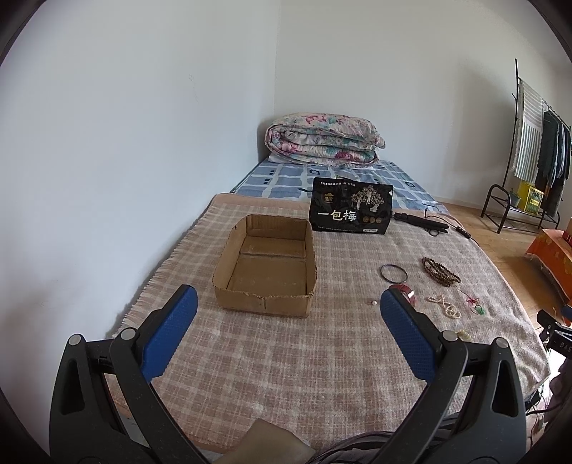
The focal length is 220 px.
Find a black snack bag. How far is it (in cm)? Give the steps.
Location: (344, 205)
Edges: (349, 232), (352, 180)
Apparent size = sqrt((352 - 349)^2 + (232 - 180)^2) = 52 px
True size: about 14.6 cm
Distance from the camera = focal length * true size / apparent size = 220 * 14.6 / 52 = 61.8 cm
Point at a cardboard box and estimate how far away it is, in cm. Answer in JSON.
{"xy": [265, 271], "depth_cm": 45.6}
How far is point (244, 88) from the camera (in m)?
0.882
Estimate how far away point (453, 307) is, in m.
0.352
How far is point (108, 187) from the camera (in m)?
0.285
